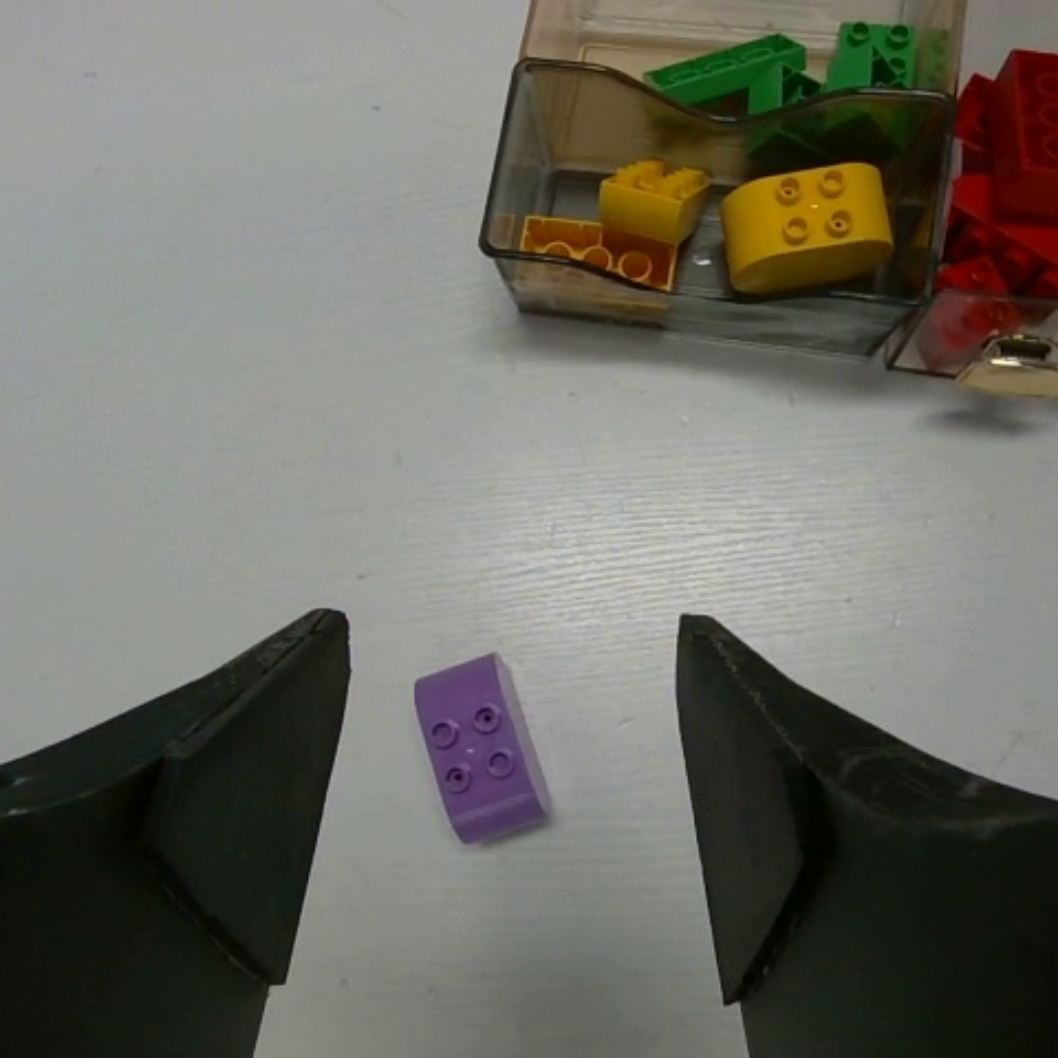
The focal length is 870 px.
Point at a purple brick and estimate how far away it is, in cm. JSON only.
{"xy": [470, 710], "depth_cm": 30.3}
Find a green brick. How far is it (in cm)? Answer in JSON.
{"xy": [704, 78], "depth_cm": 36.2}
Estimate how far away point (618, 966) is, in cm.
31.5
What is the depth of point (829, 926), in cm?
7.1
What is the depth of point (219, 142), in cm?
41.5
